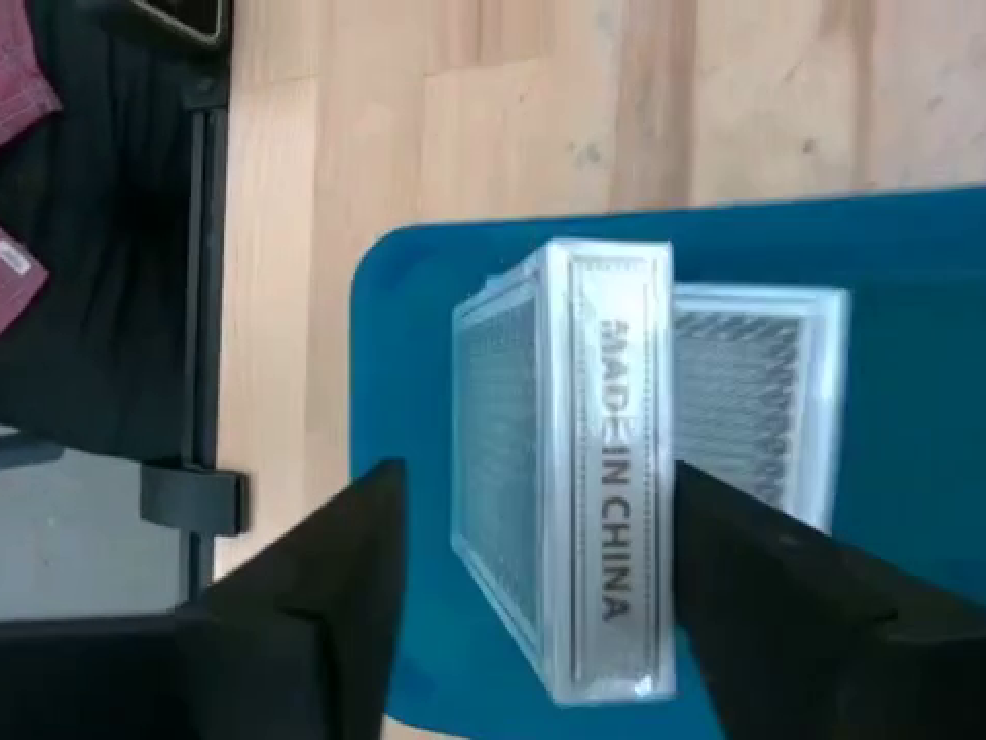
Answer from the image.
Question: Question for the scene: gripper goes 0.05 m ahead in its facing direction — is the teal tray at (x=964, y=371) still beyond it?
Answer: Yes

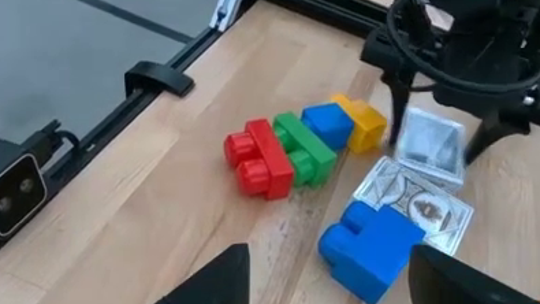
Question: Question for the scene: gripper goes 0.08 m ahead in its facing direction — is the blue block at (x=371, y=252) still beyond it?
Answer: Yes

